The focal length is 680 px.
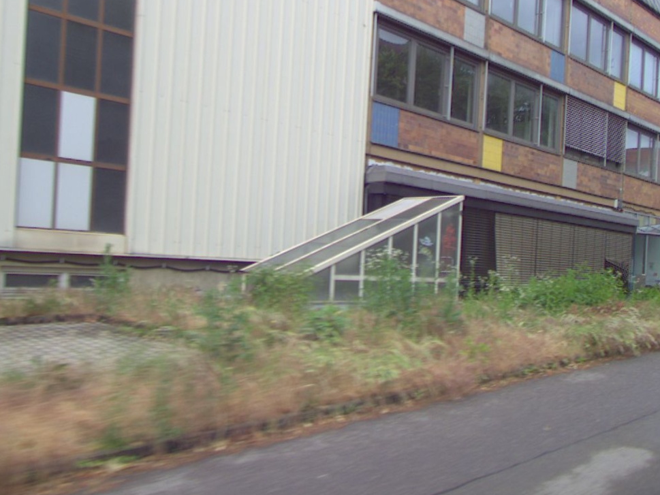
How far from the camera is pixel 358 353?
7329 mm

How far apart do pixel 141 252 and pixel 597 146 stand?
21.5 meters

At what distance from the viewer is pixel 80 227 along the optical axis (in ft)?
37.4

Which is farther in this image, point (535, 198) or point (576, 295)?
point (535, 198)

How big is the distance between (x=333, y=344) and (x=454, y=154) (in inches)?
534

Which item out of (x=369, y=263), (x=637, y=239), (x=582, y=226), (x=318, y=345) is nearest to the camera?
(x=318, y=345)

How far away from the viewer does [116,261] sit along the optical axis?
38.9 feet

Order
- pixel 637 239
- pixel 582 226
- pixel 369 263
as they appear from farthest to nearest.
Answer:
pixel 637 239 → pixel 582 226 → pixel 369 263

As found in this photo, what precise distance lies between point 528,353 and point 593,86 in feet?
64.8

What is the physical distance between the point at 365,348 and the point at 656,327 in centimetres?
496

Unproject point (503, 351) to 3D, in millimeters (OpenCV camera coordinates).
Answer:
(1796, 1050, 7263)

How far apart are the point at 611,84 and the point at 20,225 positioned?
2231 cm

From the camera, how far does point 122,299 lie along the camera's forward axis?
35.4ft

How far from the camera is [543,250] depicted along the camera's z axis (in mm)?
21590

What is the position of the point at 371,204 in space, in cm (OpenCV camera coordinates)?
(96, -99, 1653)

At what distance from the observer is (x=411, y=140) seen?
57.9 feet

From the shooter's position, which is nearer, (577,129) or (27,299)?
(27,299)

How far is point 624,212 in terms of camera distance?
25.5 metres

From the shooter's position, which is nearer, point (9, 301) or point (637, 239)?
point (9, 301)

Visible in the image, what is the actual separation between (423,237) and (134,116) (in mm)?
5916

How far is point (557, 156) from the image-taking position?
23.2m

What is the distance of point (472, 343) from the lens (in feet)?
23.6

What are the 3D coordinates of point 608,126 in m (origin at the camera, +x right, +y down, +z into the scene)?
(10.13, -4.24, 25.82)
